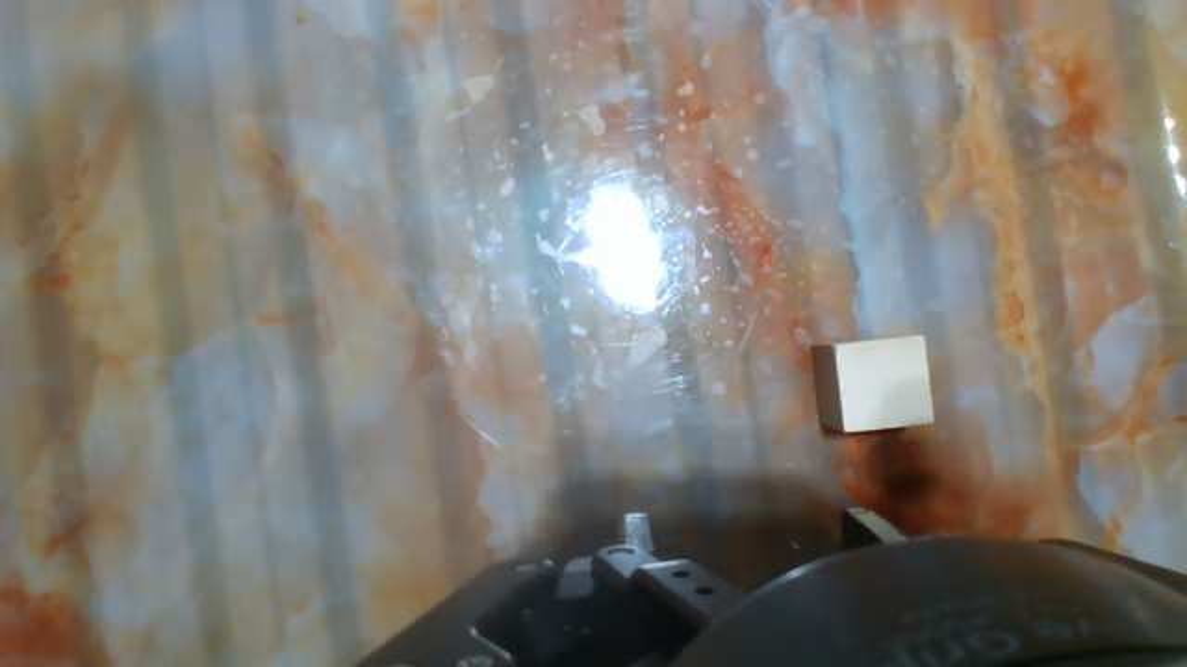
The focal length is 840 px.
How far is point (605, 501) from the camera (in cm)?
30.6
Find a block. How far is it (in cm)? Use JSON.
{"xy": [872, 371], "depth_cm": 30.1}
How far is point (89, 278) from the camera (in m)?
0.306
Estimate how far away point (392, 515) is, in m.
0.304
